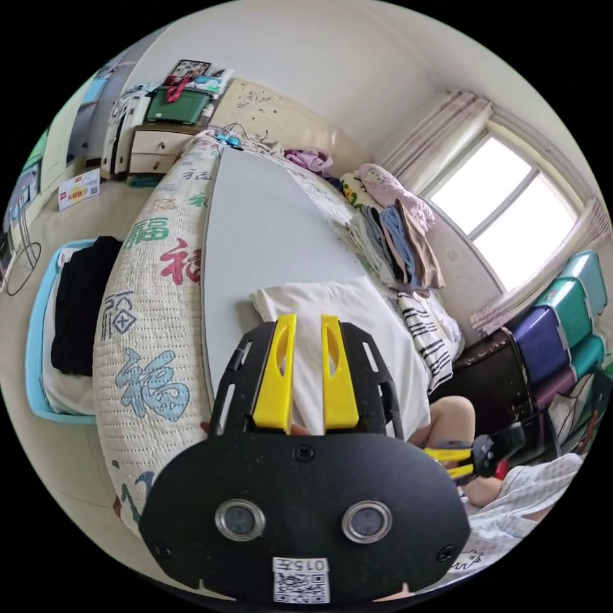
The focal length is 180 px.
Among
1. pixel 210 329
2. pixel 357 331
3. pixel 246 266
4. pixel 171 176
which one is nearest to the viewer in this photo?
pixel 357 331

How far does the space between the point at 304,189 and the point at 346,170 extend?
1692 millimetres

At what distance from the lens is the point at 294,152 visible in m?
1.633

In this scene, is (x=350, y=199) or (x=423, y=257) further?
(x=350, y=199)

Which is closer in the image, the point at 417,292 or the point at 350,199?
the point at 417,292

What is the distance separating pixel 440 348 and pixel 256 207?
3.136 ft

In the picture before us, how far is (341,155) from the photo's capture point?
194.1 cm

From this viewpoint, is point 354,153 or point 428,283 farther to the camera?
point 354,153

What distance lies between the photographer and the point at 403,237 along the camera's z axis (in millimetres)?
768

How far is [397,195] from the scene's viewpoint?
133.8 cm

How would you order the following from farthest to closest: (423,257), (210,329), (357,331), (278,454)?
(423,257), (210,329), (357,331), (278,454)

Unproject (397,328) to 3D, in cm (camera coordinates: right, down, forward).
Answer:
(22.4, 4.1, 41.7)

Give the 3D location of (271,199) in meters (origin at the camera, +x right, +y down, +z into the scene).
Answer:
(-0.150, -0.460, 0.641)

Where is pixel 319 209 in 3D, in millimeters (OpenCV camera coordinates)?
(64, -579, 912)

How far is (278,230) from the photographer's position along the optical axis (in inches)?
20.19

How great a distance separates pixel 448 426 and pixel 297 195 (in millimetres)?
1257

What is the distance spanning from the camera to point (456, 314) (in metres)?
1.581

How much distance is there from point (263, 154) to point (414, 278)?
5.644 feet

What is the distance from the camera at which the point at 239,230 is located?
16.36 inches

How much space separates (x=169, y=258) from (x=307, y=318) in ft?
0.975

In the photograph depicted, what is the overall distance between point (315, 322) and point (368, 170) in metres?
2.087

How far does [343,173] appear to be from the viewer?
6.927 feet

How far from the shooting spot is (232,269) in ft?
1.082
